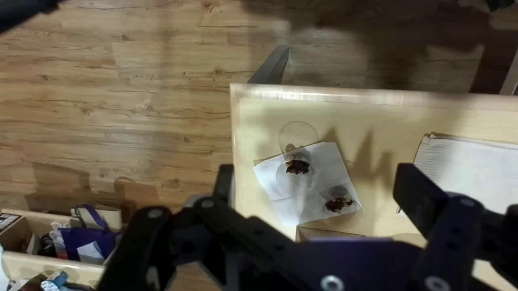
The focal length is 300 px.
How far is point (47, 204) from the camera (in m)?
1.981
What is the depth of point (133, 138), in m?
1.670
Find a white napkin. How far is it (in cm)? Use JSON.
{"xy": [297, 192], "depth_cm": 73.3}
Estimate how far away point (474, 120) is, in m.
0.594
